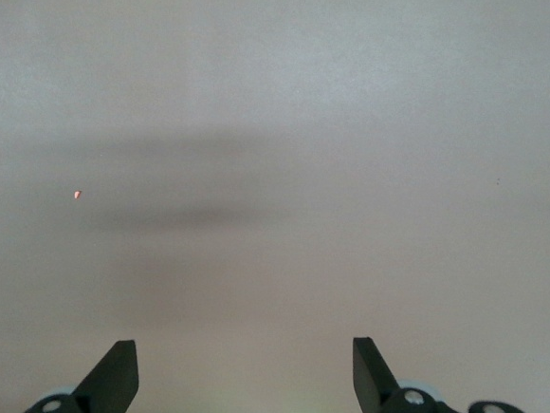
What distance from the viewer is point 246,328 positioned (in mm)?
635

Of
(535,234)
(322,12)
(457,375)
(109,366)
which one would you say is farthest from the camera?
(457,375)

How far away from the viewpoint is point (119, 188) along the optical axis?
562 mm

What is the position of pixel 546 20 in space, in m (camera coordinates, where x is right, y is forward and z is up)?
(0.366, 0.499, 0.251)

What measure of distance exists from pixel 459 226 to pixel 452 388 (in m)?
0.323

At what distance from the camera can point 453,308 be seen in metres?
0.627

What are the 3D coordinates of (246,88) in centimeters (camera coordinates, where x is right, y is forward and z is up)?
(-4.1, 52.2, 16.7)

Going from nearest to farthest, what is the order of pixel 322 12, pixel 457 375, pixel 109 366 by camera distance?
pixel 109 366 → pixel 322 12 → pixel 457 375

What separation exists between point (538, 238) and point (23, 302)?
864 mm

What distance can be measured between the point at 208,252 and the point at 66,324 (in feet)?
0.955

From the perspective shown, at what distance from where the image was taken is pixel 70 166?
0.552 metres

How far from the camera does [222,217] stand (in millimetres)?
577

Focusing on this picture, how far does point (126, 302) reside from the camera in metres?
0.619

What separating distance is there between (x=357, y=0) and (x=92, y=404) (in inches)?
21.00

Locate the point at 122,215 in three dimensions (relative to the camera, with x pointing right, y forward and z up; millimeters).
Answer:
(-241, 575, -15)

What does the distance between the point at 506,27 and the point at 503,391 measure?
0.625 m

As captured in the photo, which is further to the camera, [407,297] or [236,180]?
[407,297]

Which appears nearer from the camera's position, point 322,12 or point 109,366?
point 109,366

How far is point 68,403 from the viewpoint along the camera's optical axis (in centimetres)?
10.4

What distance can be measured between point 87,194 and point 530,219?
0.697 meters

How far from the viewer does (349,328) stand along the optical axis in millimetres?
638

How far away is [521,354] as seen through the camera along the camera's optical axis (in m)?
0.656

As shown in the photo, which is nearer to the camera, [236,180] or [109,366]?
[109,366]
